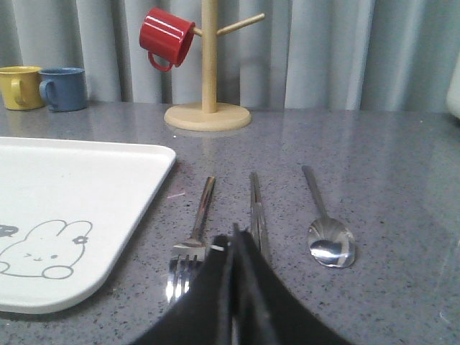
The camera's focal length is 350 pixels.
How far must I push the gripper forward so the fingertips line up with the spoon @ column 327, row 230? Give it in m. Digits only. 0.164
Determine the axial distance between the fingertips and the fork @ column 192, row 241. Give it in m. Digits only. 0.138
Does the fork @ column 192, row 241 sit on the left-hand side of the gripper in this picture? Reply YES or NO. YES
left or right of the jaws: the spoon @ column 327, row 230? right
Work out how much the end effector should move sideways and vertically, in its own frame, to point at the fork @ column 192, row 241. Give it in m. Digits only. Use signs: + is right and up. (-0.031, -0.081)
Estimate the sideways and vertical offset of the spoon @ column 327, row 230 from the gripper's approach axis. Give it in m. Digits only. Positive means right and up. (0.080, -0.087)
